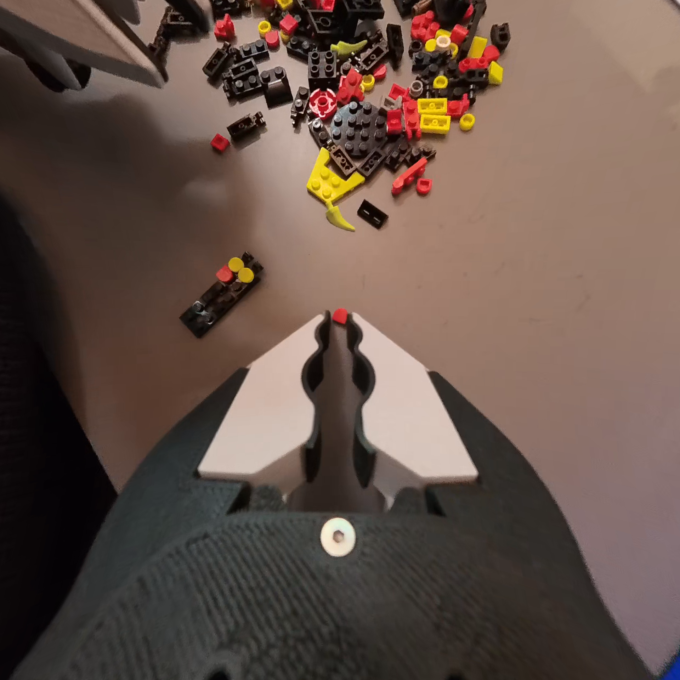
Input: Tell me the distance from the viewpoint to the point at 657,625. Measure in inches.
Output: 5.4 inches
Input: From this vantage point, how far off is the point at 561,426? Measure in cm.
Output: 14.7 centimeters
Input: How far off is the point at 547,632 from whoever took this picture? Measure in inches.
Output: 1.6 inches
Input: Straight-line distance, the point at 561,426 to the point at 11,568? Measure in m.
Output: 0.273 meters
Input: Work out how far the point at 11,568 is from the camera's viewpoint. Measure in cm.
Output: 13.1 centimeters
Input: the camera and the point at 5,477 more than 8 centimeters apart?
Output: yes
